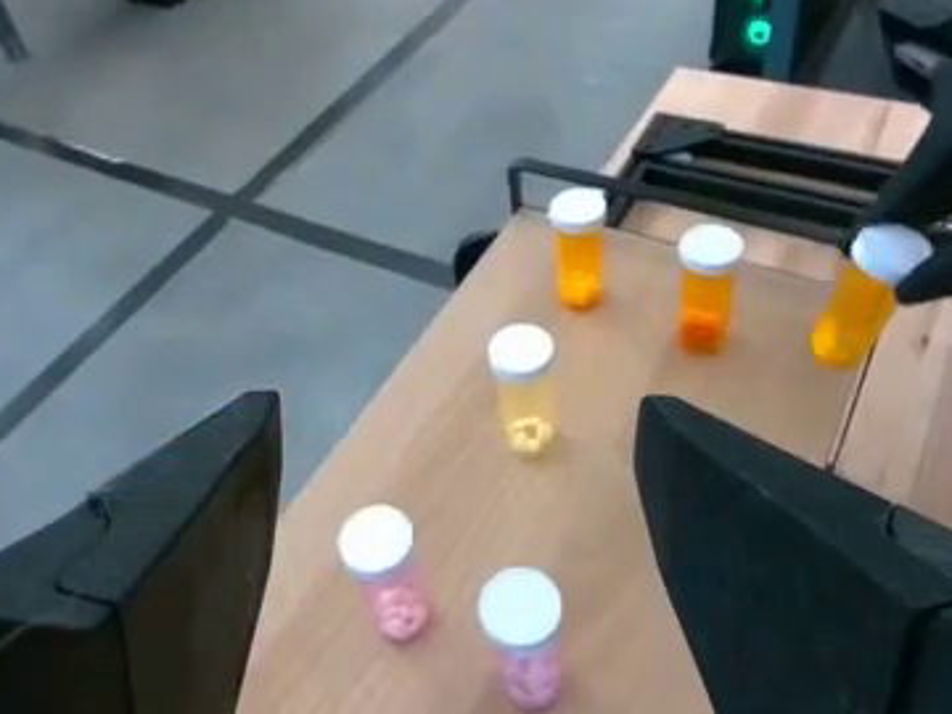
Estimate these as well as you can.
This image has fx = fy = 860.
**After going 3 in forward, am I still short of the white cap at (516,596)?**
yes

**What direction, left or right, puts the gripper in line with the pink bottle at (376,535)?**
left

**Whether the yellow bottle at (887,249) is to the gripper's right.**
yes

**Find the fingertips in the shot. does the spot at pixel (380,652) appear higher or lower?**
lower

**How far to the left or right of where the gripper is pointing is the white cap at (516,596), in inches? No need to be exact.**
right by 1 in

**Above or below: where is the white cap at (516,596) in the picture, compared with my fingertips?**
below

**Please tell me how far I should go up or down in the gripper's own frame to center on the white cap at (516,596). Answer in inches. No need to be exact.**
down by 5 in

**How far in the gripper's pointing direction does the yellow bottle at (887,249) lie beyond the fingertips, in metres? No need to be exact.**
about 0.20 m

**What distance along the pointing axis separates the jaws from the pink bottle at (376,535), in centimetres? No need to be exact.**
about 16 cm

